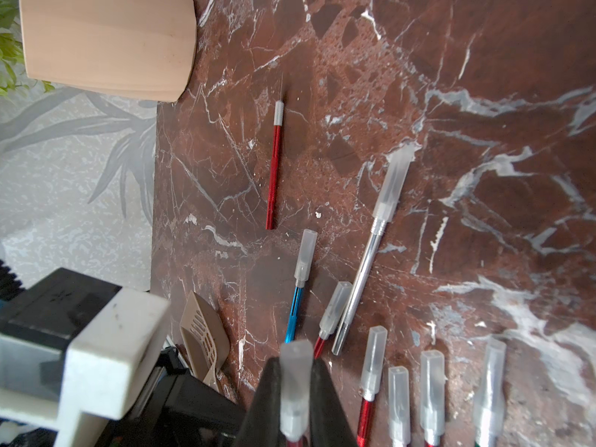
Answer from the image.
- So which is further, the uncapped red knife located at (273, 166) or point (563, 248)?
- the uncapped red knife located at (273, 166)
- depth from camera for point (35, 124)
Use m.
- 0.455 metres
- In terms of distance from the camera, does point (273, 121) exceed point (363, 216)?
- yes
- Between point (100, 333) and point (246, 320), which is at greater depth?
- point (246, 320)
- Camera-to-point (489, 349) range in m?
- 0.123 metres
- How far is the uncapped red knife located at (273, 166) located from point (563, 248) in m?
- 0.202 metres
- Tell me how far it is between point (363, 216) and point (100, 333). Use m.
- 0.156 metres
